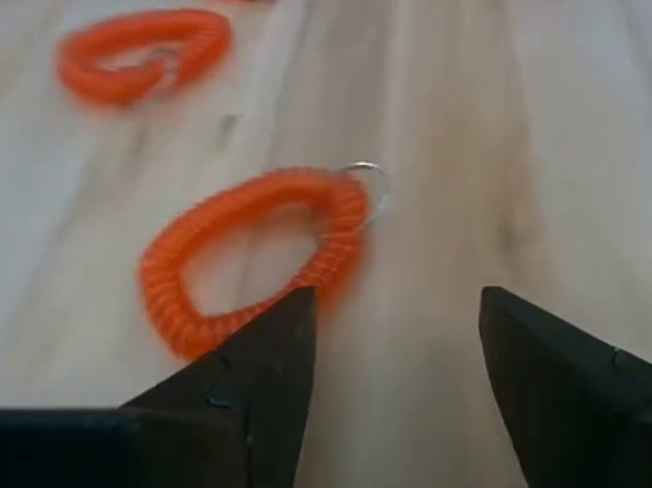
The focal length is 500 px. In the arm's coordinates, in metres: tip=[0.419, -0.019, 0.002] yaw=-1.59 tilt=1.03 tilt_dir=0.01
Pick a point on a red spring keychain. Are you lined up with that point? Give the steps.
Red spring keychain: at (327, 190)
Where the gripper would land if it went straight down: (402, 333)
Gap right in the image ≈ -0.018 m
Gap up in the image ≈ 0.038 m
Image right, in the arm's axes = (cos(yaw), sin(yaw)) = (cos(-1.59), sin(-1.59)) = (-0.019, -1.000)
Image up, in the arm's axes = (-sin(yaw), cos(yaw)) = (1.000, -0.019)
Move = gap right * image right + gap up * image up = -0.018 * (-0.019, -1.000) + 0.038 * (1.000, -0.019) = (0.038, 0.017) m
New position = tip + move = (0.419, -0.019) + (0.038, 0.017) = (0.457, -0.002) m
Distance to move = sqrt(0.038^2 + 0.017^2) = 0.042 m
Lined up (within 0.02 m)? 0.042 >= 0.02, so no
